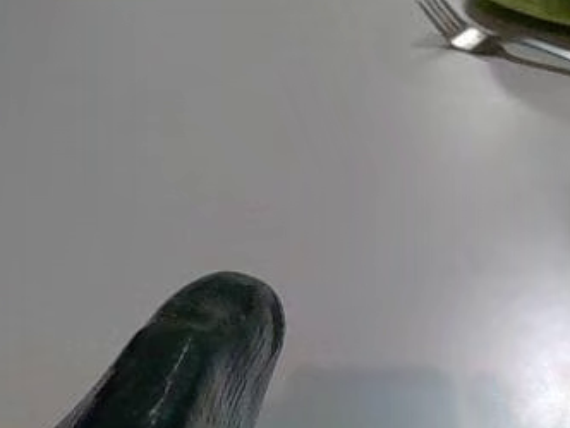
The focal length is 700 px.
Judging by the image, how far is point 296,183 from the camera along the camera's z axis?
32.7 cm

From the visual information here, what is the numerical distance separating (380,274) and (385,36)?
204mm

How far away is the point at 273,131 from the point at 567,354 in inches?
7.62

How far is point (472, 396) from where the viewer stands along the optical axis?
22.0 centimetres

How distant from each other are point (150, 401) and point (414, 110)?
1.020ft

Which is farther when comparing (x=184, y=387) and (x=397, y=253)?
(x=397, y=253)

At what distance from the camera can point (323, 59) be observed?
0.416 meters

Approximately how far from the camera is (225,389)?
0.264 feet

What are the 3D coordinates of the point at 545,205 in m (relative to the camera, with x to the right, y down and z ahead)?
(0.112, -0.004, 0.289)

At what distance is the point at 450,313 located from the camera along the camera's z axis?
25.0 cm

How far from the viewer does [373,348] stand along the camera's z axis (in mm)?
243

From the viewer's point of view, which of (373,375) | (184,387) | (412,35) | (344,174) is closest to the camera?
(184,387)

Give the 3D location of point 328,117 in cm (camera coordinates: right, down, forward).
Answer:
(2.3, -4.9, 36.7)

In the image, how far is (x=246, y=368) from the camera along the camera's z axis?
90 millimetres

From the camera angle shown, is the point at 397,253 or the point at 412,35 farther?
the point at 412,35

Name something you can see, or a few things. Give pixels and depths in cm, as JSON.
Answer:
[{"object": "fork", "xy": [555, 47], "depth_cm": 38.3}]

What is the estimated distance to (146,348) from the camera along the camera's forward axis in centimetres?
7.8

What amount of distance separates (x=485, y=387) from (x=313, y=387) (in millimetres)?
57
